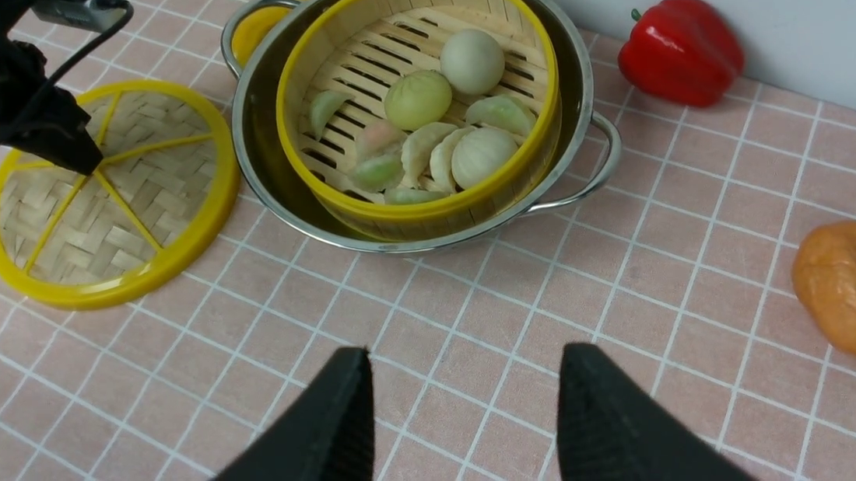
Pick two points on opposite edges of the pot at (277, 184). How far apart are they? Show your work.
True span: about 27.5 cm
Opposite edges: (237, 152), (589, 61)
Span in pixels = sqrt((589 - 237)^2 + (152 - 61)^2) = 364 px
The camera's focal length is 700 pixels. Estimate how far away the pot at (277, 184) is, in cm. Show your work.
Distance from the camera = focal length * true span / span in pixels = 700 * 27.5 / 364 = 52.9 cm
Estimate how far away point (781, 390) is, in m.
0.468
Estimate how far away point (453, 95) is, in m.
0.568
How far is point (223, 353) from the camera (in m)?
0.534
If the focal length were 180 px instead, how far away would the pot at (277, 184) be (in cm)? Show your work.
Distance from the camera = focal length * true span / span in pixels = 180 * 27.5 / 364 = 13.6 cm
